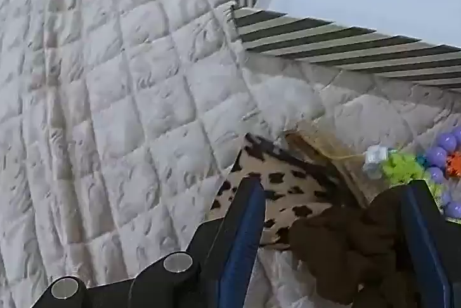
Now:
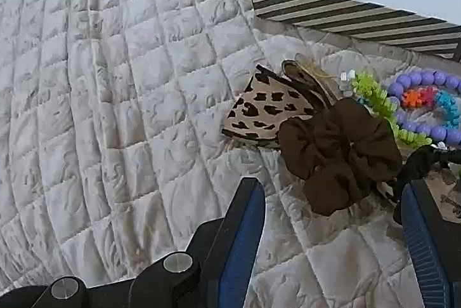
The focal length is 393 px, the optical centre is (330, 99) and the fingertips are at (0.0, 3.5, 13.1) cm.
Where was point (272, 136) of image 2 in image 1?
[273, 236]
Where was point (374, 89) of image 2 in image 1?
[414, 173]
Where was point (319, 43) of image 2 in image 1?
[331, 86]
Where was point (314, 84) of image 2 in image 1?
[328, 165]
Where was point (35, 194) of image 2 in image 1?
[1, 287]
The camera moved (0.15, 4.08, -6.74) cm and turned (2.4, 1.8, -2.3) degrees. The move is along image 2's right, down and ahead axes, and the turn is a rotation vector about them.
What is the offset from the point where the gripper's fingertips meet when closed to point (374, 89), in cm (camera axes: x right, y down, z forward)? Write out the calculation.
Match in image 1: (414, 173)
Lens distortion: small
With the camera's turn undone = (414, 173) rotated by (-2.4, -1.8, 2.3) degrees = (398, 193)
Shift in y = 193 - 89 = 104 px
Pixels from centre = 193 - 99 = 94 px
Depth = (focal length × move down - pixels from centre × move ahead) / shift = (393 × 4.08 - 94 × (-6.74)) / 104 = (1603.44 - (-633.56)) / 104 = 2237 / 104 = 21.5 cm
Right of the camera = (x - centre x) × depth / focal length = (374 - 330) × 21.5 / 393 = 2.4 cm
Down from the camera = (y - centre y) × depth / focal length = (89 - 99) × 21.5 / 393 = -0.5 cm
From the fingertips = (right, down, depth) - fingertips = (2.4, -0.5, 21.5) - (0.0, 3.5, 13.1) = (2.4, -4.0, 8.4) cm
Between the fingers? no
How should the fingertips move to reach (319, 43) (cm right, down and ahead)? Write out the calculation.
Match in image 1: (331, 86)
Lens distortion: small
With the camera's turn undone = (331, 86) rotated by (-2.4, -1.8, 2.3) degrees = (319, 102)
Shift in y = 102 - 43 = 59 px
Pixels from centre = 102 - 99 = 3 px
Depth = (focal length × move down - pixels from centre × move ahead) / shift = (393 × 4.08 - 3 × (-6.74)) / 59 = (1603.44 - (-20.22)) / 59 = 1623.66 / 59 = 27.5 cm
Right of the camera = (x - centre x) × depth / focal length = (319 - 330) × 27.5 / 393 = -0.8 cm
Down from the camera = (y - centre y) × depth / focal length = (43 - 99) × 27.5 / 393 = -3.9 cm
From the fingertips = (right, down, depth) - fingertips = (-0.8, -3.9, 27.5) - (0.0, 3.5, 13.1) = (-0.8, -7.4, 14.4) cm
Between the fingers? no
